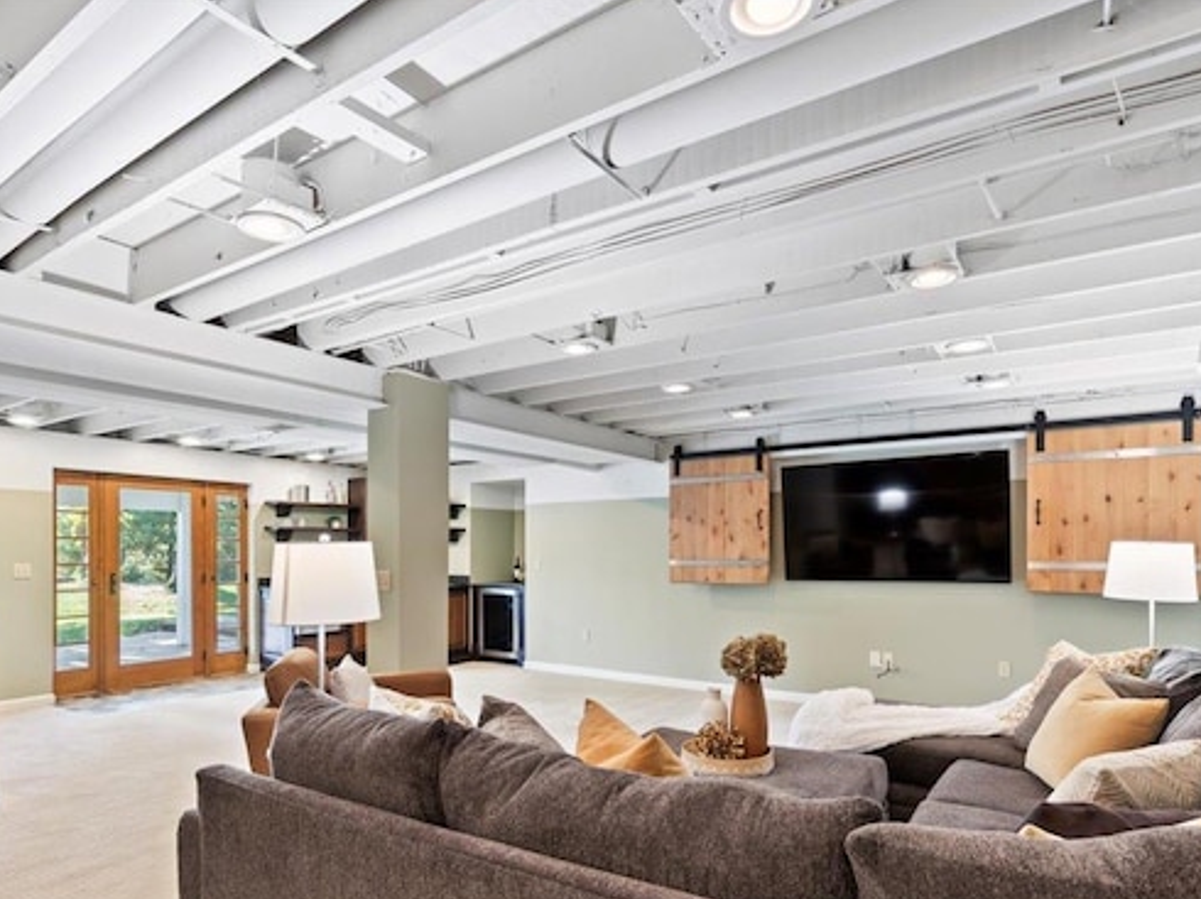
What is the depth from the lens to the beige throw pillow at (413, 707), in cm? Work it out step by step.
Edges: (369, 699), (468, 718)
Physical size parallel to the image plane ≈ 29.7 cm
Size in pixels = √((468 - 369)² + (718 - 699)²) = 101 px
Focal length ≈ 800 px
Depth = focal length × physical size / size in pixels = 800 × 29.7 / 101 = 235.2 cm
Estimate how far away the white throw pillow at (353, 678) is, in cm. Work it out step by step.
Edges: (349, 654), (349, 705)
Physical size parallel to the image plane ≈ 17.5 cm
Size in pixels = 705 - 654 = 51 px
Depth = focal length × physical size / size in pixels = 800 × 17.5 / 51 = 274.5 cm
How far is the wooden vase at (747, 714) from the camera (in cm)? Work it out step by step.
Edges: (745, 680), (752, 758)
Physical size parallel to the image plane ≈ 29.8 cm
Size in pixels = √((752 - 745)² + (758 - 680)²) = 78 px
Depth = focal length × physical size / size in pixels = 800 × 29.8 / 78 = 305.6 cm
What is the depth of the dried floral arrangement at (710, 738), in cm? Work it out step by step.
Edges: (683, 746), (744, 746)
Physical size parallel to the image plane ≈ 22.7 cm
Size in pixels = 744 - 683 = 61 px
Depth = focal length × physical size / size in pixels = 800 × 22.7 / 61 = 297.7 cm
